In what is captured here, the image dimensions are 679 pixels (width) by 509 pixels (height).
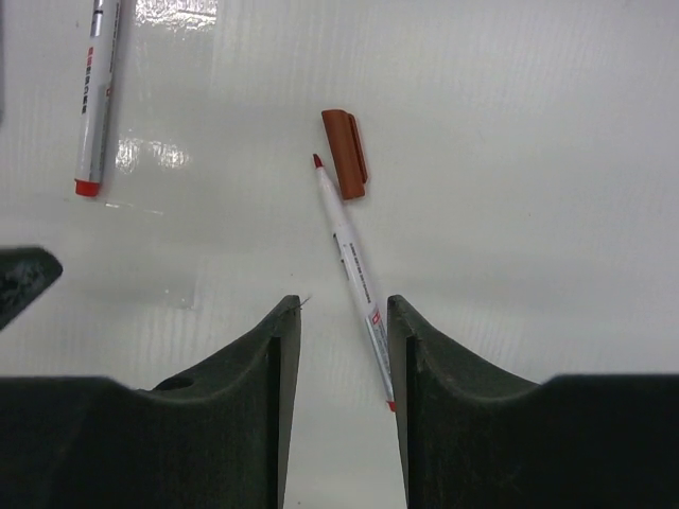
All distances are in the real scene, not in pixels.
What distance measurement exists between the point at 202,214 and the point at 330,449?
142 mm

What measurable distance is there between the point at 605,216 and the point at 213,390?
20.0cm

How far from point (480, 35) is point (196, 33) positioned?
0.131 metres

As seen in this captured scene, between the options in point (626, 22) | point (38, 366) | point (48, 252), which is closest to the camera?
point (48, 252)

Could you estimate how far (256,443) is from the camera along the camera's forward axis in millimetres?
77

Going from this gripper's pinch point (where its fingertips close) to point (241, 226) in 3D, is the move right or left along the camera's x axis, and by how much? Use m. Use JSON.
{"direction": "left", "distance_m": 0.051}

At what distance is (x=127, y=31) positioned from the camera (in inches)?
7.63

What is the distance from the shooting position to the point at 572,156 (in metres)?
0.194

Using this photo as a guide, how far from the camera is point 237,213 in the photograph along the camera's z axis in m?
0.206

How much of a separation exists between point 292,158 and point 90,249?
115mm

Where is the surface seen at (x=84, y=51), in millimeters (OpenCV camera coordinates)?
(-125, -100, 196)

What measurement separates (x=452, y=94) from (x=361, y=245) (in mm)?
82

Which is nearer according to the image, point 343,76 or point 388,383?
point 343,76

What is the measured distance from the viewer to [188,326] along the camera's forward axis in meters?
0.217

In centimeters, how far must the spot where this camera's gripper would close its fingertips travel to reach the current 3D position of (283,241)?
7.0

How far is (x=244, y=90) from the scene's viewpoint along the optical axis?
196 mm

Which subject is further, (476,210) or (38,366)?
(38,366)

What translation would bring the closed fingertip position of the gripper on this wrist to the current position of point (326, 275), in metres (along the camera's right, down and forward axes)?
(-0.009, -0.008, 0.059)

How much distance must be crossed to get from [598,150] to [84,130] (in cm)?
24.3

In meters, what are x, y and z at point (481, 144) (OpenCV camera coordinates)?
(0.063, -0.054, 0.195)

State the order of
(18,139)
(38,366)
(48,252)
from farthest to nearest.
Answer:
(38,366)
(18,139)
(48,252)

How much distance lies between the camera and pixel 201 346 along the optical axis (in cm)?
21.8

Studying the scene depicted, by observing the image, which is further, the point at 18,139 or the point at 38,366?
the point at 38,366

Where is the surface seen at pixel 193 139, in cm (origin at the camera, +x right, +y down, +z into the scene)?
(-7.4, -5.9, 20.1)

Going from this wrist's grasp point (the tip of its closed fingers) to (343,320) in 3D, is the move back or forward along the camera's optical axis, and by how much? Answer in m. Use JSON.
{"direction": "forward", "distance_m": 0.063}

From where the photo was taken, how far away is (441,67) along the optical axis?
190 millimetres

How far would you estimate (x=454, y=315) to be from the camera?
0.210 meters
